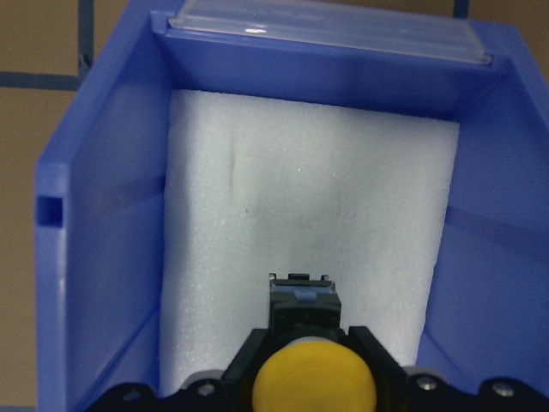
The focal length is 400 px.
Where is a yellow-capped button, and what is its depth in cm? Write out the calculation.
Position in the image: (314, 383)
Opposite edges: (257, 374), (371, 374)
Apparent size = 371 - 257 = 114 px
Real size ≈ 3.5 cm
Depth = focal length × real size / apparent size = 400 × 3.5 / 114 = 12.3 cm
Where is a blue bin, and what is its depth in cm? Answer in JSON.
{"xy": [95, 196], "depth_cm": 15.4}
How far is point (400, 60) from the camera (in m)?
0.19
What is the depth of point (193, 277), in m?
0.25
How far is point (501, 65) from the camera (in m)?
0.19
